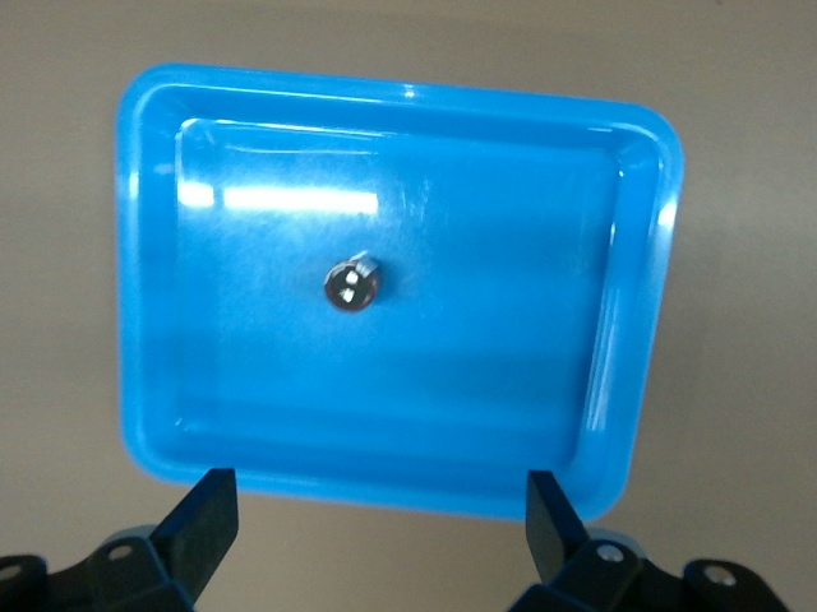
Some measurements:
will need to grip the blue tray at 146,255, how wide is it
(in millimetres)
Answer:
333 mm
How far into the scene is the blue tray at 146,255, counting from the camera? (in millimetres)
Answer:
309 mm
